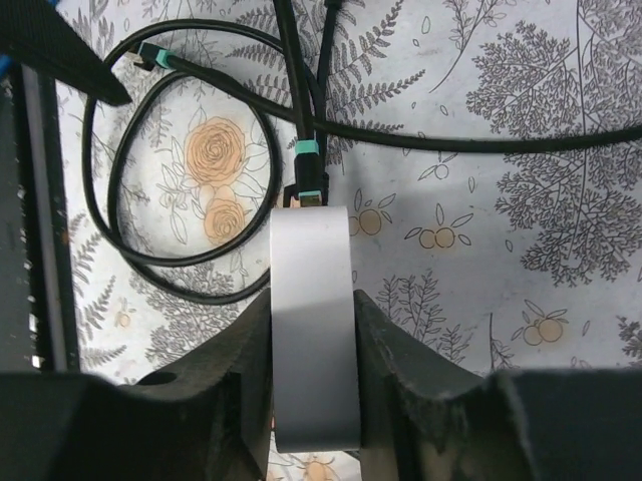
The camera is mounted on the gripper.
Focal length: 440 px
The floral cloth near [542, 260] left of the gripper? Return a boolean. false
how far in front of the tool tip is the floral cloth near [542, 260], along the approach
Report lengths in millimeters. 36 mm
